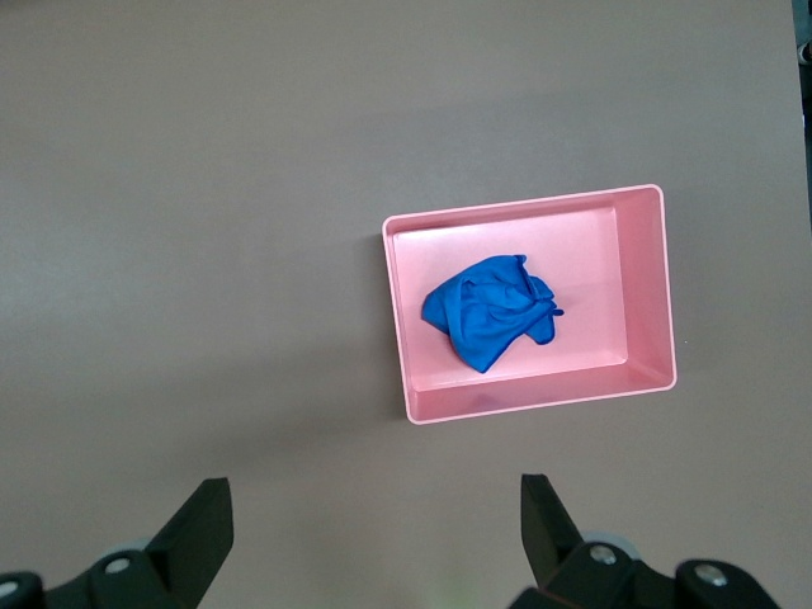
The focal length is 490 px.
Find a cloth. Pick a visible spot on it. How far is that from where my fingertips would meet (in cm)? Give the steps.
Where the fingertips would meet: at (376, 485), depth: about 16.4 cm
Cloth: at (491, 303), depth: about 63.6 cm
Ahead = object depth - fingertip depth = 63.6 - 16.4 = 47.2 cm
Right of the fingertips: about 11.7 cm
Down from the fingertips: about -6.3 cm
Total distance = sqrt(ahead^2 + right^2 + down^2) = sqrt(47.2^2 + 11.7^2 + (-6.3)^2) = 49.0 cm
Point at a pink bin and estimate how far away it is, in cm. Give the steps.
Pixel: (593, 244)
Edges: (521, 202), (547, 405)
Size in pixels = sqrt((547 - 521)^2 + (405 - 202)^2) = 205 px
Actual size: about 25.5 cm
Depth = focal length * actual size / size in pixels = 490 * 25.5 / 205 = 61.0 cm
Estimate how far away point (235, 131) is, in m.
0.631
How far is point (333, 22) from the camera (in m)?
0.621
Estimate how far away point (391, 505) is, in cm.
69.0
